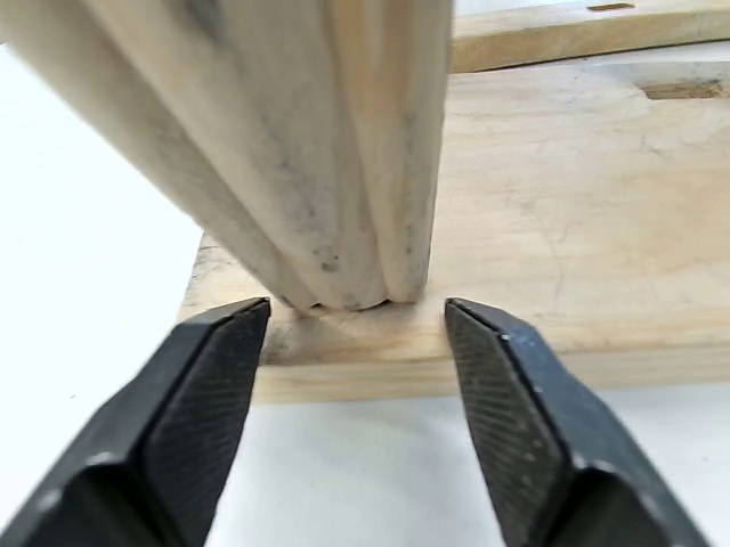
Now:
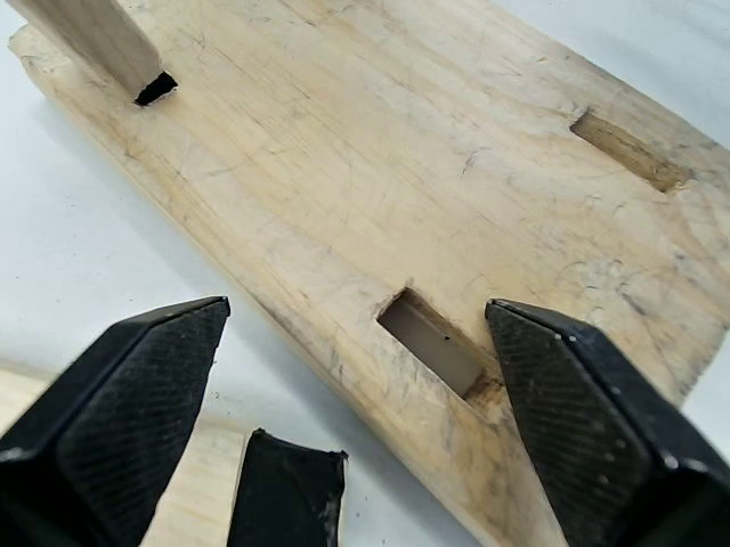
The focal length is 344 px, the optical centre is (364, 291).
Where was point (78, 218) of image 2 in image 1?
hidden
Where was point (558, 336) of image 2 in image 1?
on the gripper
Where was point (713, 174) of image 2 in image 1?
out of view
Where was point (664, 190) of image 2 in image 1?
out of view
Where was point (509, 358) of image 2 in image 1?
on the gripper
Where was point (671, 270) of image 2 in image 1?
out of view
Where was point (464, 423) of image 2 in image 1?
out of view
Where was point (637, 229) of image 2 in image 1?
out of view
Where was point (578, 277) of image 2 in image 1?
out of view
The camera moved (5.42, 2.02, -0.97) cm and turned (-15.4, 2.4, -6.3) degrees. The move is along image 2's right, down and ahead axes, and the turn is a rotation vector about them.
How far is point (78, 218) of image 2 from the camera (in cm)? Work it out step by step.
Match in image 1: hidden, so can't triangulate
Depth ≈ 14.0 cm
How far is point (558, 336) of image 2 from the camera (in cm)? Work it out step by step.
Match in image 1: it moves with the camera, so can't triangulate
Depth ≈ 6.7 cm
